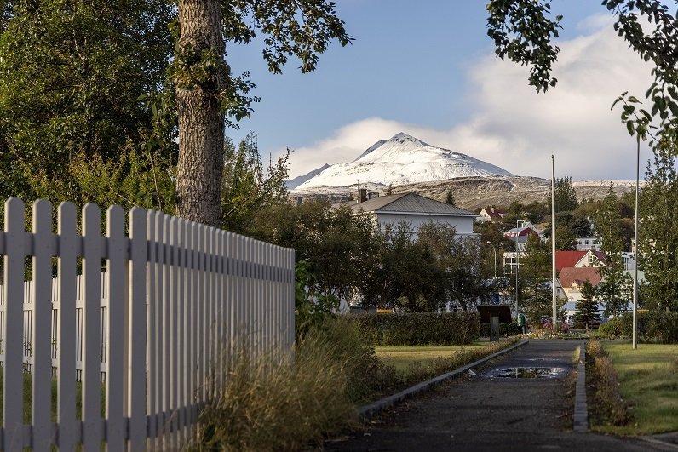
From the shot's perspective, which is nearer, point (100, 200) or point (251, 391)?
point (251, 391)

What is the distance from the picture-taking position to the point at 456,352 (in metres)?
21.3

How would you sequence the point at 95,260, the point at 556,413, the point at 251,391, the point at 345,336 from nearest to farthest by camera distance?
the point at 95,260, the point at 251,391, the point at 556,413, the point at 345,336

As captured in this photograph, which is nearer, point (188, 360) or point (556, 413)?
point (188, 360)

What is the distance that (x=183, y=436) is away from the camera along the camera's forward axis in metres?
7.45

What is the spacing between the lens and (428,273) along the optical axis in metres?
56.2

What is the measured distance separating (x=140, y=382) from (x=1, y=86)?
25.6 meters

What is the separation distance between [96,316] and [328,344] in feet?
15.8

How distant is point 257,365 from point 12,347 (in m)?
2.86

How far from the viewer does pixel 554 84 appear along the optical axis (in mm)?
14109

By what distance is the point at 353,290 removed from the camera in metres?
56.4

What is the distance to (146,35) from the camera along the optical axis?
106 feet

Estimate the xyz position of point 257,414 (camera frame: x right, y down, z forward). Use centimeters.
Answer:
(-61, 140, 738)

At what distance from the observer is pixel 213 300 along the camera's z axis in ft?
26.4

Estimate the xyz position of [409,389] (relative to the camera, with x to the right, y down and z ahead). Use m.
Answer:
(0.92, 2.14, 12.97)

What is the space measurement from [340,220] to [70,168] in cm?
2806

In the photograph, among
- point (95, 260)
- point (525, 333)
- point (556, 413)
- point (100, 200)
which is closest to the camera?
point (95, 260)

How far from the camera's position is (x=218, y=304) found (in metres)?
8.16

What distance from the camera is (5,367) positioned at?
5.35 meters

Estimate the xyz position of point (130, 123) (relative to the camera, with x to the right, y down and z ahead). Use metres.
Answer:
(-6.43, -3.18, 30.56)

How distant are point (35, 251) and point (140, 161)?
21054 millimetres

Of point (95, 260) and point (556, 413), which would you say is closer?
point (95, 260)

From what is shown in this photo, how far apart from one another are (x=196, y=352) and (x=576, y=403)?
4990 millimetres
